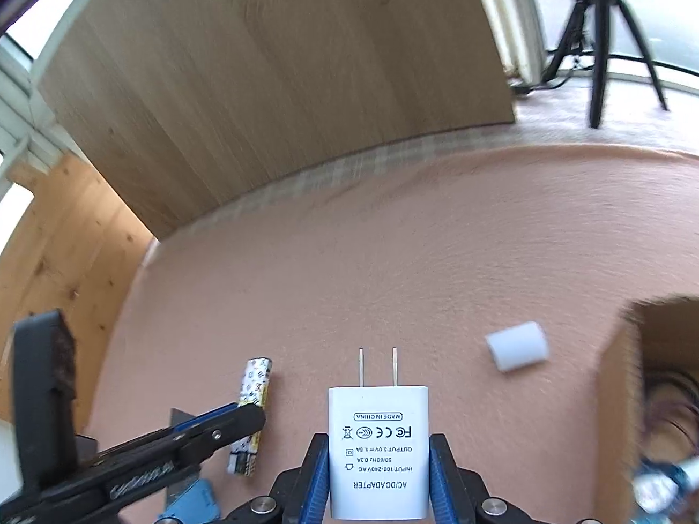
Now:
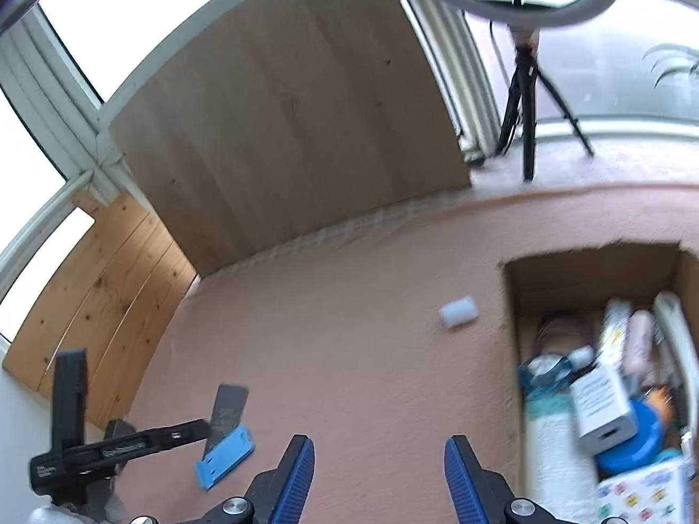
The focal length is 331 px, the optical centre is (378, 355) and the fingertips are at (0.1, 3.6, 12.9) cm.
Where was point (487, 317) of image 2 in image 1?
[562, 360]
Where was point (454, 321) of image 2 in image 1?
[511, 362]
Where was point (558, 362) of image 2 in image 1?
[671, 488]
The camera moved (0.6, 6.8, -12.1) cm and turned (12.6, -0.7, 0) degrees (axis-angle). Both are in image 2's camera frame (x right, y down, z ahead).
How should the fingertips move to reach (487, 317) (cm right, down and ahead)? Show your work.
Match in image 1: (562, 360)
Lens distortion: significant, but it mostly cancels in the depth
With the camera's turn undone = (562, 360) rotated by (-12.6, 0.7, 0) degrees = (573, 435)
Parallax in y = 435 - 317 = 118 px
Pixels from centre = 435 - 355 = 80 px
Depth = (focal length × move down - pixels from centre × move ahead) / parallax = (331 × 6.8 - 80 × (-12.1)) / 118 = (2250.8 - (-968)) / 118 = 3218.8 / 118 = 27.3 cm
Right of the camera ≈ 9.4 cm
Down from the camera ≈ -3.3 cm
From the fingertips = (right, down, depth) - fingertips = (9.4, -3.3, 27.3) - (0.1, 3.6, 12.9) = (9.3, -6.9, 14.4) cm
Between the fingers? no
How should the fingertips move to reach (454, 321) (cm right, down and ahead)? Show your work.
Match in image 1: (511, 362)
Lens distortion: small
With the camera's turn undone = (511, 362) rotated by (-12.6, 0.7, 0) degrees = (520, 437)
Parallax in y = 437 - 321 = 116 px
Pixels from centre = 437 - 355 = 82 px
Depth = (focal length × move down - pixels from centre × move ahead) / parallax = (331 × 6.8 - 82 × (-12.1)) / 116 = (2250.8 - (-992.2)) / 116 = 3243 / 116 = 28.0 cm
Right of the camera ≈ 6.6 cm
Down from the camera ≈ -3.0 cm
From the fingertips = (right, down, depth) - fingertips = (6.6, -3.0, 28.0) - (0.1, 3.6, 12.9) = (6.5, -6.6, 15.1) cm
Between the fingers? no
